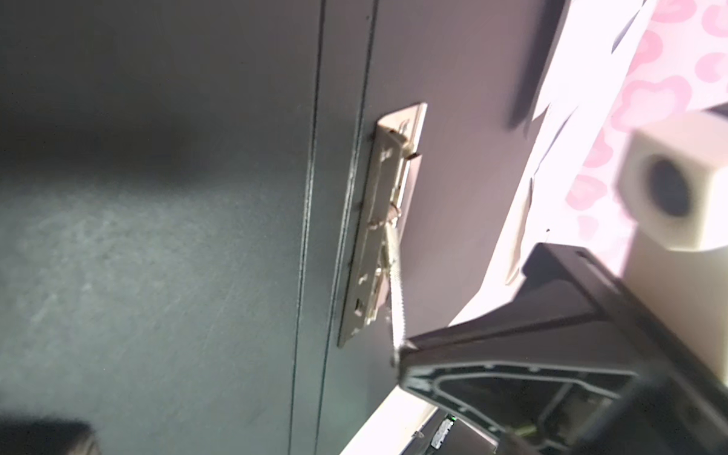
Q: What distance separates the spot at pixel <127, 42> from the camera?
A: 5.6 cm.
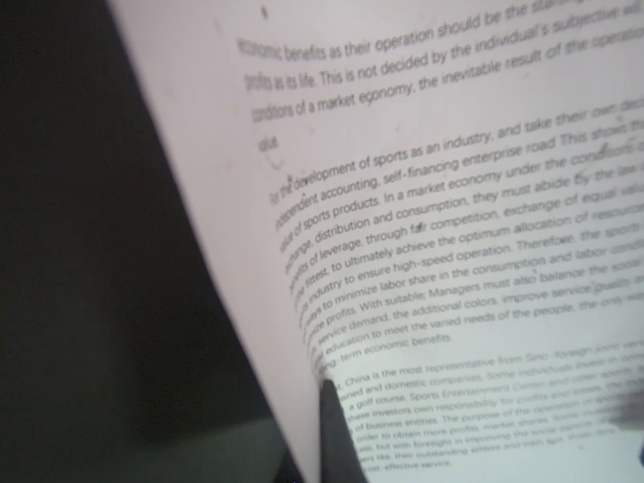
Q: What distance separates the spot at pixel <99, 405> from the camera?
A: 7.4 cm.
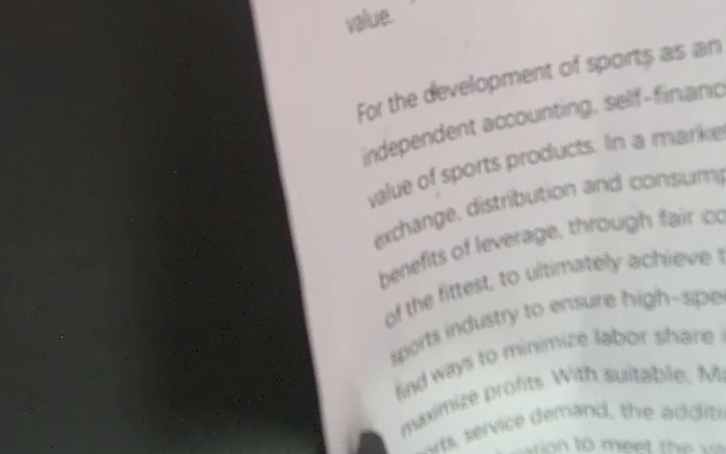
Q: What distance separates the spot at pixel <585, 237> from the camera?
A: 10.5 cm.
